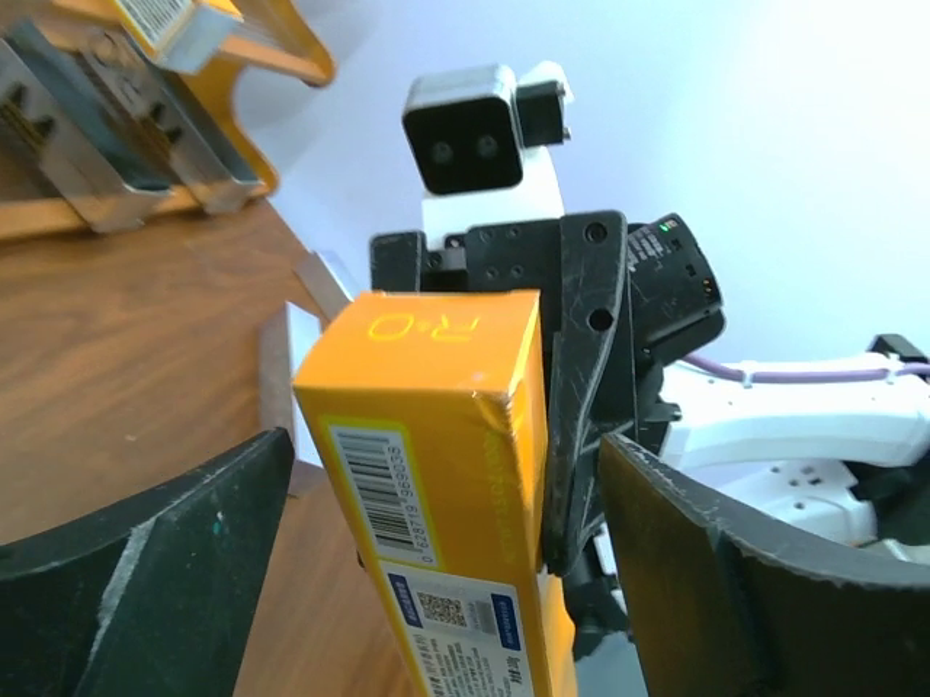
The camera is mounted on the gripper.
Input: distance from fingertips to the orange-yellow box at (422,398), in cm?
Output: 4.5 centimeters
